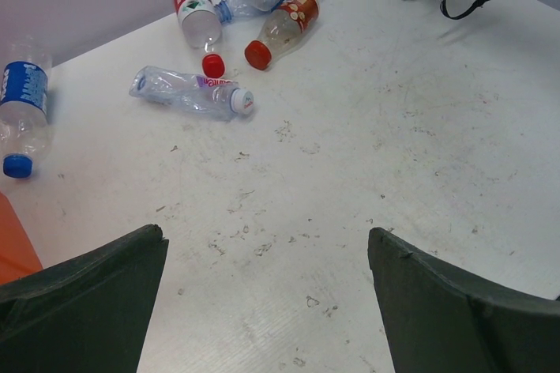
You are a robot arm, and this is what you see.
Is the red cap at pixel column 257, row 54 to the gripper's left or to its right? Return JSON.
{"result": "left"}

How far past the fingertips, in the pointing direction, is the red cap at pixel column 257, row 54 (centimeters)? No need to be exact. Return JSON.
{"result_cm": 40}

